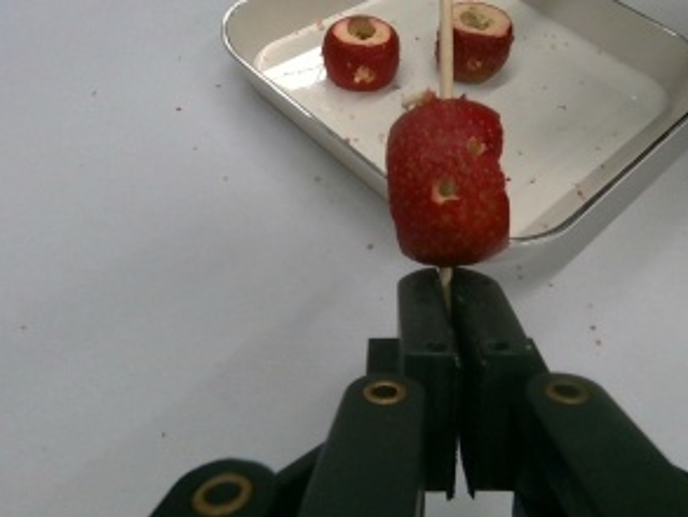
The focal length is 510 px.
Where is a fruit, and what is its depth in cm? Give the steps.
Position in the image: (360, 50)
Edge pixels: (322, 52), (398, 52)
Apparent size = 398 − 322 = 76 px
Real size ≈ 2.8 cm
Distance = focal length × real size / apparent size = 510 × 2.8 / 76 = 18.8 cm
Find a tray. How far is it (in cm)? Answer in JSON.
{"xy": [599, 92], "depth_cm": 20.9}
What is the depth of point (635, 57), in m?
0.219
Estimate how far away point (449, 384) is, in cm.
7.7
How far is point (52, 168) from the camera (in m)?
0.167
